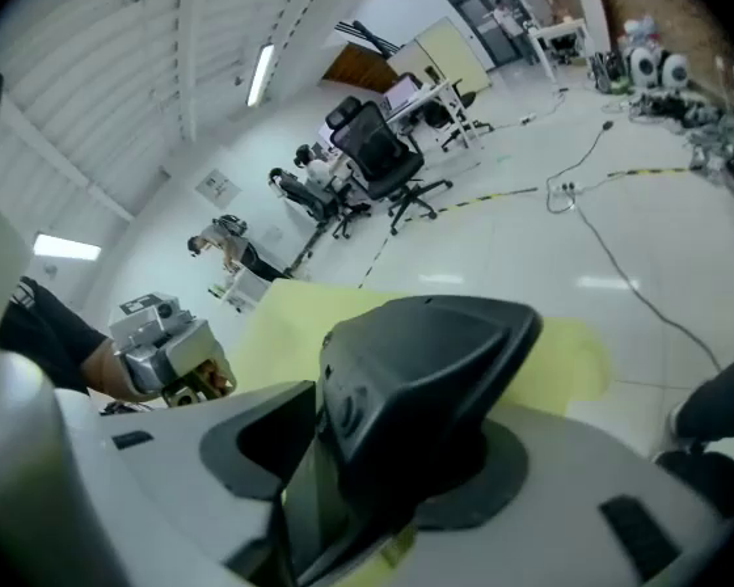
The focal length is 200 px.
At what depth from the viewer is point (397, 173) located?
4.496 feet

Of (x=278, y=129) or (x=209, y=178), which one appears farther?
(x=278, y=129)

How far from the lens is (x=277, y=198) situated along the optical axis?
3132mm

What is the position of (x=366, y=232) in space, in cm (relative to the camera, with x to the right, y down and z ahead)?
(-0.5, -71.3, 224.8)

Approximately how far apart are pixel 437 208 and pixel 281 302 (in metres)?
1.57

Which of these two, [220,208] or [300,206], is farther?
[300,206]

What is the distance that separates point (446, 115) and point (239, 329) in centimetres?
416.2

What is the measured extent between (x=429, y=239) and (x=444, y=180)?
66.5 cm

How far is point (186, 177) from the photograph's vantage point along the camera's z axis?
2.16m

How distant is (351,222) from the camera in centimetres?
274.6

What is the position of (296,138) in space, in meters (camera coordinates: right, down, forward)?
(-1.383, -3.135, 3.222)

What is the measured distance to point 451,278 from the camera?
1.10 m

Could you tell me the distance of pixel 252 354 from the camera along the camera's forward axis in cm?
39.2

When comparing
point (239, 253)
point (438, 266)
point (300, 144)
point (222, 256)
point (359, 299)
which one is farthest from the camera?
point (300, 144)

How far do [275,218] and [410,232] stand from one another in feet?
8.63

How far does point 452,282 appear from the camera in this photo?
1.09 metres

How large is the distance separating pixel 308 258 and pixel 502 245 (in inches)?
114.51

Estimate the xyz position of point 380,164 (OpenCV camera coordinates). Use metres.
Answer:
(0.136, -1.193, 1.635)

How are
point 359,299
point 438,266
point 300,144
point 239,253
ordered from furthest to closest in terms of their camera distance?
point 300,144 > point 239,253 > point 438,266 > point 359,299

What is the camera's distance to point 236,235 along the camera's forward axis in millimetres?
2251

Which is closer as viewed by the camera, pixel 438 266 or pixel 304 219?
pixel 438 266

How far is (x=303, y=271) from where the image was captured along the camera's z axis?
3048mm

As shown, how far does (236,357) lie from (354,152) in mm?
1842
